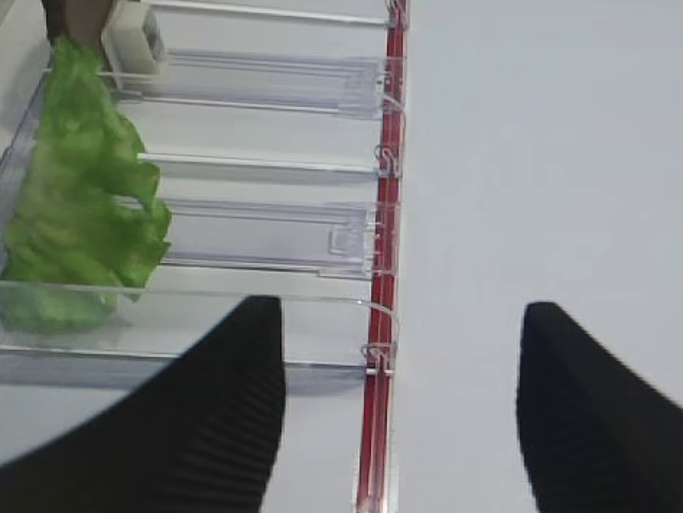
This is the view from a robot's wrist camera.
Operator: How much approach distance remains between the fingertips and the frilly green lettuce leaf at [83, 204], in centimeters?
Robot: roughly 14 centimeters
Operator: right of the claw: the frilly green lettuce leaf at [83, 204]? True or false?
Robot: false
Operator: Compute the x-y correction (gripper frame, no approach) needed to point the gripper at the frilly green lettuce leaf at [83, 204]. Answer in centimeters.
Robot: left: 12 centimeters, then down: 4 centimeters
